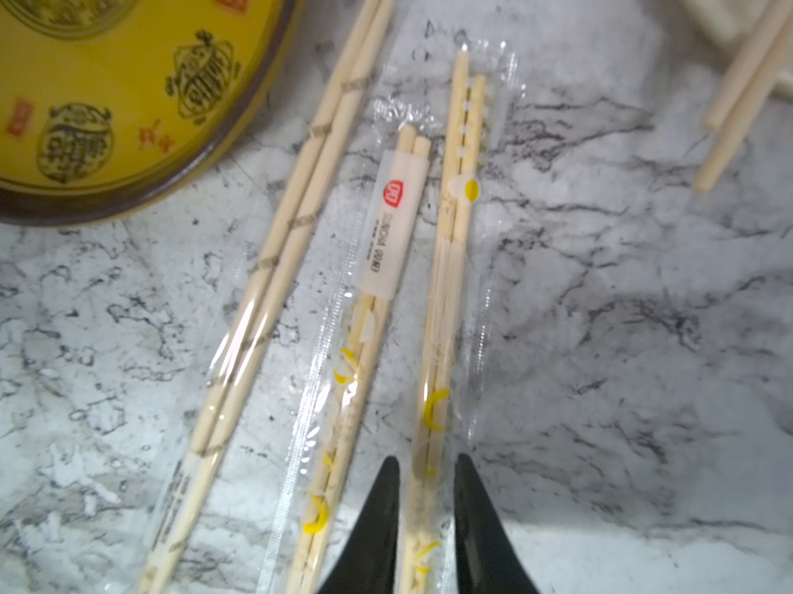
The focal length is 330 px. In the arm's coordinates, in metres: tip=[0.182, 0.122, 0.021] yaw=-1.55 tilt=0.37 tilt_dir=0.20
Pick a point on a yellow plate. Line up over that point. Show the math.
Yellow plate: at (113, 93)
Going straight down, the gripper lands at: (431, 460)
Gap right in the image ≈ -0.093 m
Gap up in the image ≈ 0.102 m
Image right, in the arm's axes = (cos(yaw), sin(yaw)) = (cos(-1.55), sin(-1.55)) = (0.021, -1.000)
Image up, in the arm's axes = (-sin(yaw), cos(yaw)) = (1.000, 0.021)
Move = gap right × image right + gap up × image up = -0.093 × (0.021, -1.000) + 0.102 × (1.000, 0.021) = (0.100, 0.095) m
New position = tip + move = (0.182, 0.122) + (0.100, 0.095) = (0.282, 0.217) m
Distance to move = √(0.100² + 0.095²) = 0.138 m
Lined up before the move (within 0.02 m)? 0.138 ≥ 0.02, so no
